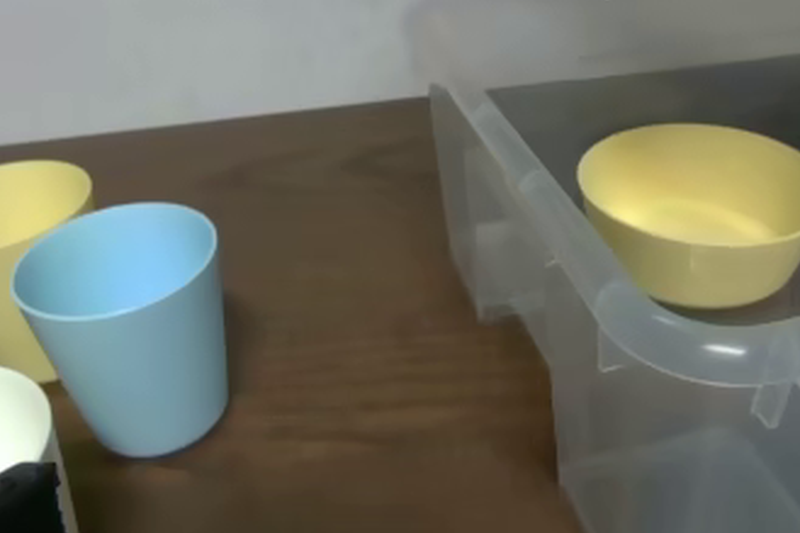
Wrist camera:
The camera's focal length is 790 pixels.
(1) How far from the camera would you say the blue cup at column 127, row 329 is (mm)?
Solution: 278 mm
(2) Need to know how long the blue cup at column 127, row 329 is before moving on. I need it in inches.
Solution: 4.0 in
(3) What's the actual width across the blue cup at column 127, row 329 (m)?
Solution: 0.068 m
